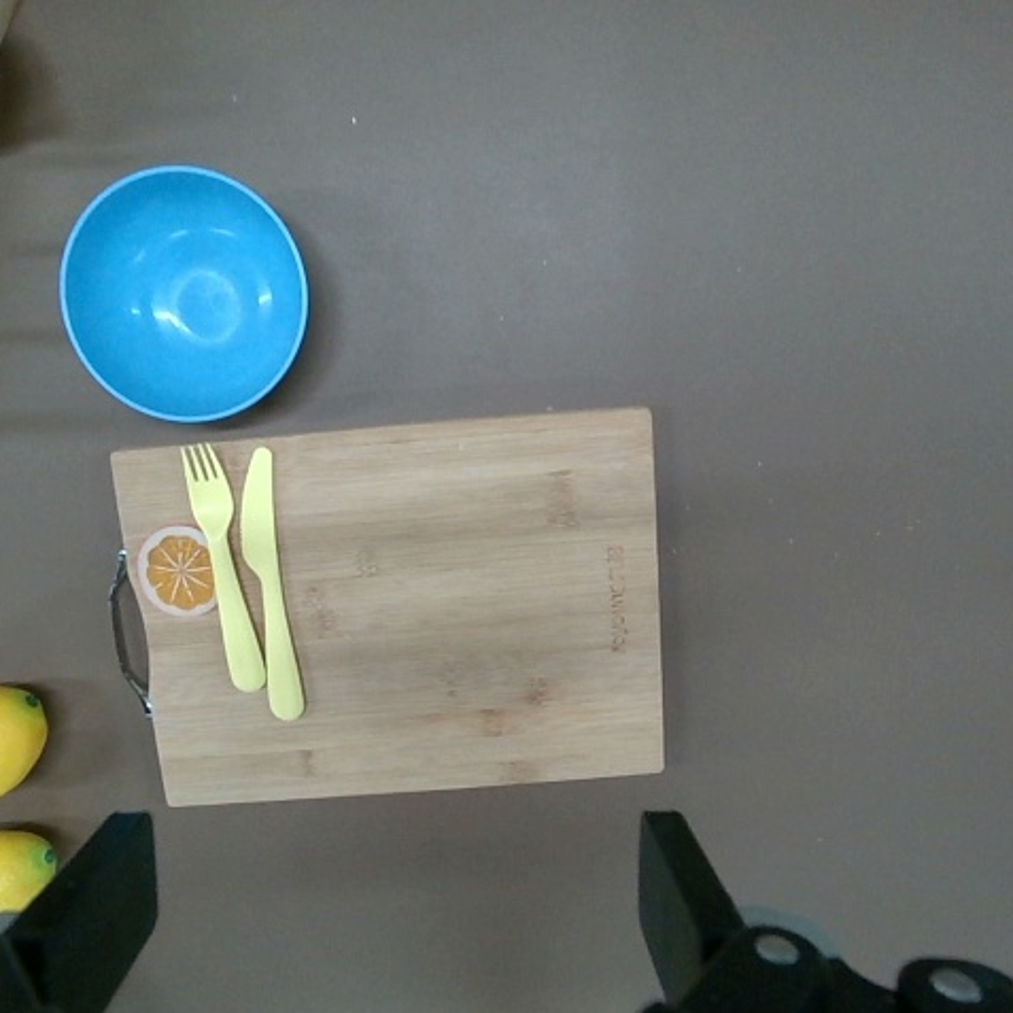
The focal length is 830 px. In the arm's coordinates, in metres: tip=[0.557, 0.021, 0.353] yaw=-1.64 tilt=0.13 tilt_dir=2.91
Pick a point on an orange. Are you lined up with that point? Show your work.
Orange: at (177, 568)
Where the gripper would land: (445, 499)
Gap right in the picture ≈ -0.167 m
Gap up in the picture ≈ -0.039 m
Picture right, in the arm's axes = (cos(yaw), sin(yaw)) = (cos(-1.64), sin(-1.64)) = (-0.069, -0.998)
Picture up, in the arm's axes = (-sin(yaw), cos(yaw)) = (0.998, -0.069)
Move = gap right × picture right + gap up × picture up = -0.167 × (-0.069, -0.998) + (-0.039) × (0.998, -0.069) = (-0.027, 0.169) m
New position = tip + move = (0.557, 0.021) + (-0.027, 0.169) = (0.530, 0.190) m
Distance to move = √((-0.027)² + 0.169²) = 0.171 m
Lined up (within 0.02 m)? 0.171 ≥ 0.02, so no
